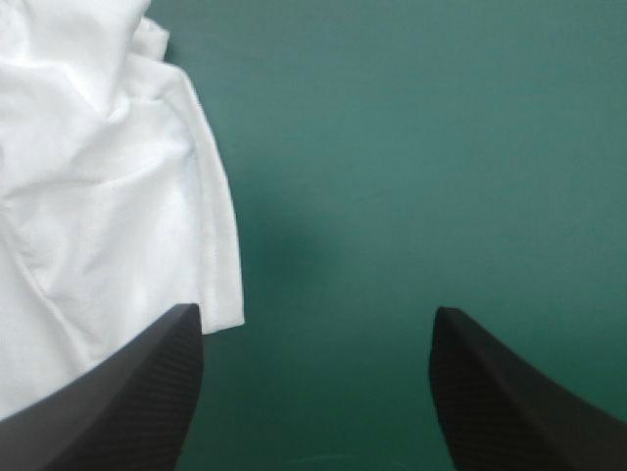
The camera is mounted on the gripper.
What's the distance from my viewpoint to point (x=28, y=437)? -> About 6.5 cm.
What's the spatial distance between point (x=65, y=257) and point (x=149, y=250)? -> About 3.7 cm.
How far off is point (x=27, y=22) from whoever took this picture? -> Looks like 22.2 cm.
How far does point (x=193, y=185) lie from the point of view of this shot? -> 23.5 cm from the camera.
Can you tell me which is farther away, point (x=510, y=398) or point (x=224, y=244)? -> It would be point (x=224, y=244).
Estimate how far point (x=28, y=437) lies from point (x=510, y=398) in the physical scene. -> Around 7.2 cm.
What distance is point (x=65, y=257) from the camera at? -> Close to 22.7 cm.
